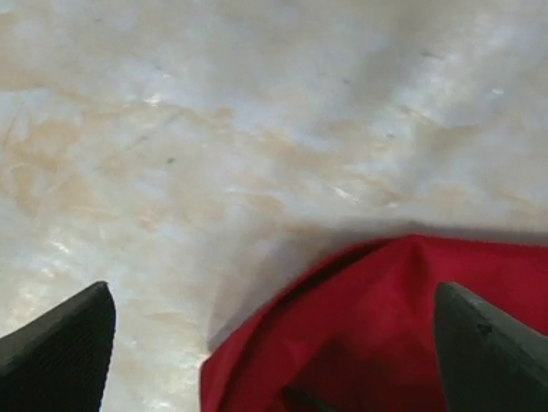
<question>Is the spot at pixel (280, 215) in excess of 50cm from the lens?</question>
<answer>No.</answer>
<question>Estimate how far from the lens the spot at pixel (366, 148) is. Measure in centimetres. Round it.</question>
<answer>20cm.</answer>
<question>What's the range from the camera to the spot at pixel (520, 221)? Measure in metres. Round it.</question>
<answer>0.21m.</answer>
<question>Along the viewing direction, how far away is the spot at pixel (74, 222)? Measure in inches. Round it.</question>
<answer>9in.</answer>
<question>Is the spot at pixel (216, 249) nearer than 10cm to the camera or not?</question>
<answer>No.</answer>
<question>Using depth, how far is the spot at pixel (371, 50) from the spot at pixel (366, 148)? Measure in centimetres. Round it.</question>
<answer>3cm.</answer>
